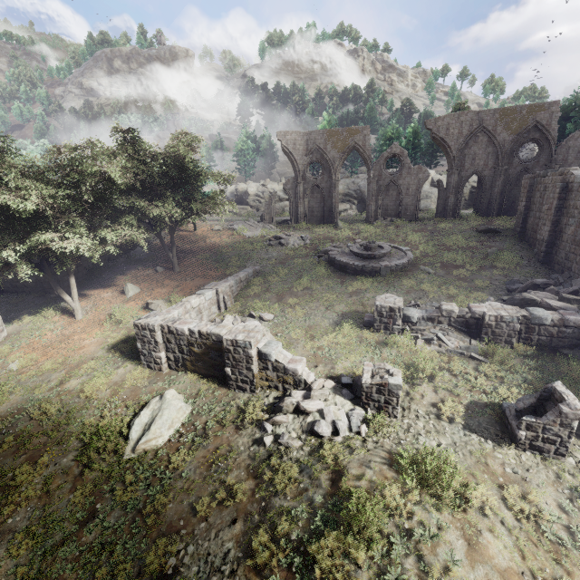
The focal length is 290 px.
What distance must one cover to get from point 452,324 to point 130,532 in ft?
46.0

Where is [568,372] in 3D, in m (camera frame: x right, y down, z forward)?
(10.64, 3.13, 11.07)

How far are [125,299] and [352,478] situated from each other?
18.0 m

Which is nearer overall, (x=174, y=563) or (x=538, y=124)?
(x=174, y=563)

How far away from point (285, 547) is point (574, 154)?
1423 inches

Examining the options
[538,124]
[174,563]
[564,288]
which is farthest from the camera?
[538,124]

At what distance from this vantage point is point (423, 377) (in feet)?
37.1

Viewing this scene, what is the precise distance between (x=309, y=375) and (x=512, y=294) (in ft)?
42.8

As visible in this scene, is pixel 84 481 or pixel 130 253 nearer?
pixel 84 481

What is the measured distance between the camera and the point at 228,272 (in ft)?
72.7

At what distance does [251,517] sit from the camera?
756cm

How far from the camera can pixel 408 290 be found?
18000 mm

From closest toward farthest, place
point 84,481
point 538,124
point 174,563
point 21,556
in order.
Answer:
point 174,563 → point 21,556 → point 84,481 → point 538,124

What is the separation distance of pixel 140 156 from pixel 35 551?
63.4 feet

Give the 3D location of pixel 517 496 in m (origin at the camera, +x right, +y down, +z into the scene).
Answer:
(5.99, 5.44, 7.65)

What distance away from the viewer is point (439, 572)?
6.16 meters

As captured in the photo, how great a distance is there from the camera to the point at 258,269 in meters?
22.2

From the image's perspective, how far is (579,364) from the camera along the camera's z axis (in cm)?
1098

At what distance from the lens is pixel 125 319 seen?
17.5 m

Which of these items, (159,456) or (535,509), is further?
(159,456)

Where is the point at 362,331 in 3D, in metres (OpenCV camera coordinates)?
(3.64, 2.08, 14.66)

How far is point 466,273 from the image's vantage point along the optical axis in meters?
19.1

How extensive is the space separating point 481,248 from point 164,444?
24.1 metres
